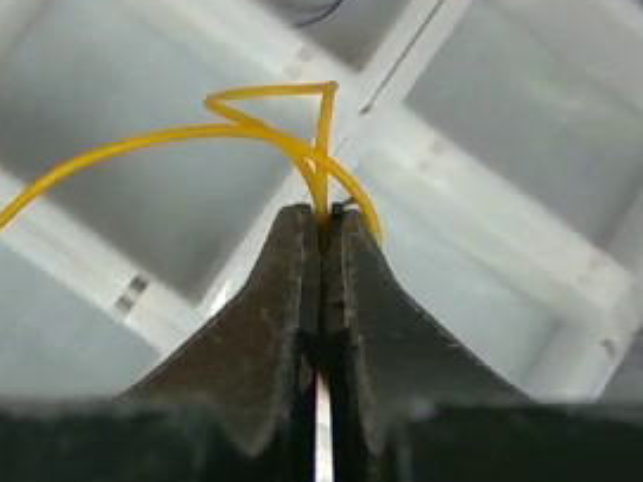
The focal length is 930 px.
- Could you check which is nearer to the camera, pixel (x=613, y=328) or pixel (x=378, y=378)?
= pixel (x=378, y=378)
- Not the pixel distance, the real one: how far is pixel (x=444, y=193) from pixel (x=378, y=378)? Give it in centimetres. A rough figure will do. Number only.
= 33
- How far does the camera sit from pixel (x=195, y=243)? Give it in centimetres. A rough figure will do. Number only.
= 46
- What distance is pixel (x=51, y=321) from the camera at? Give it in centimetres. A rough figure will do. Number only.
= 45
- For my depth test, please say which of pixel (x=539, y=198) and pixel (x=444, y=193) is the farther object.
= pixel (x=539, y=198)
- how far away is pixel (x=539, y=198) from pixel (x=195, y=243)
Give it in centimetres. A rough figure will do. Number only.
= 18
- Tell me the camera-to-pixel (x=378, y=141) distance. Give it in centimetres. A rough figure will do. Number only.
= 40
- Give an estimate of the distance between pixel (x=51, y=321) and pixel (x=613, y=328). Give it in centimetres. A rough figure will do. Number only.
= 27
